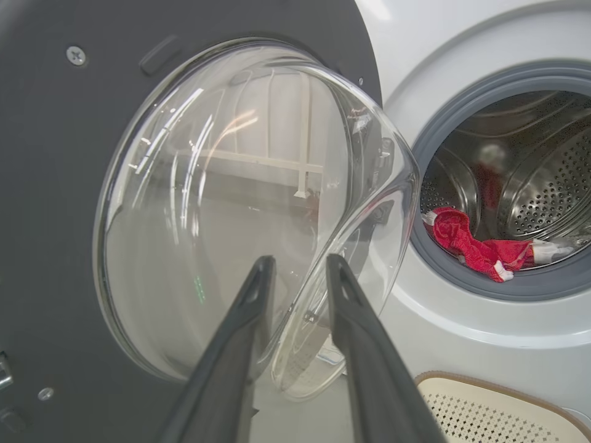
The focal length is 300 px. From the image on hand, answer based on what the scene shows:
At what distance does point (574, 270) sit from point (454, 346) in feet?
0.73

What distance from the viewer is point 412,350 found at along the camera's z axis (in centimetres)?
57.4

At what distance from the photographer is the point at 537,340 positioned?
444 millimetres

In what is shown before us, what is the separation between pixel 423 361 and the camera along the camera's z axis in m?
0.57

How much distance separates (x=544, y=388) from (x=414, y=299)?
24.8 cm

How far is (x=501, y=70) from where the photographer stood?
0.37 m

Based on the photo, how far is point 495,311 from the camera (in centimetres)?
47.0

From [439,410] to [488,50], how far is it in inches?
23.31

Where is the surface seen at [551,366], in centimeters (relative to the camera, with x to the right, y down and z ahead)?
(40.4, 22.8, 44.1)

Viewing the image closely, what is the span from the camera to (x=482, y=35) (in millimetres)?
362

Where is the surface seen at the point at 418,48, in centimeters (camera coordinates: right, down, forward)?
(15.4, -21.6, 37.6)

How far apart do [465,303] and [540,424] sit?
243 millimetres

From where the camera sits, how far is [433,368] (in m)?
0.56

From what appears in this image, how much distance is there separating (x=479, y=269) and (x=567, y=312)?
13.2 centimetres

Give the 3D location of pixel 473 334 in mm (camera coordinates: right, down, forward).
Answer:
(305, 194, 495)

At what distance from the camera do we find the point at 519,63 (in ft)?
1.18

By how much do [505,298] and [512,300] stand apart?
1.0 centimetres

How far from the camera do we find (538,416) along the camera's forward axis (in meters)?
0.46
